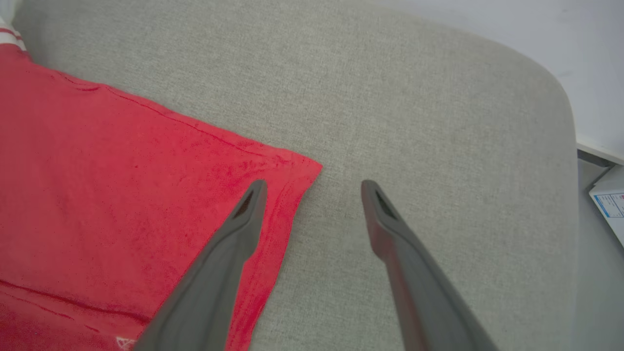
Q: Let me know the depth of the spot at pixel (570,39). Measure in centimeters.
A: It's roughly 36.5 cm from the lens.
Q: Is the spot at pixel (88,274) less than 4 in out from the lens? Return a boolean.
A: False
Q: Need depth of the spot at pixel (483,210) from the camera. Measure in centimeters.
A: That's 21.8 cm.
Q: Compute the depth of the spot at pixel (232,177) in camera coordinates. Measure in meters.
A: 0.196 m or so.
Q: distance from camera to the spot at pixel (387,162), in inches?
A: About 8.5 in from the camera.
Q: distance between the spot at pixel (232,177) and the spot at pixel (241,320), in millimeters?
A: They're about 109 mm apart.
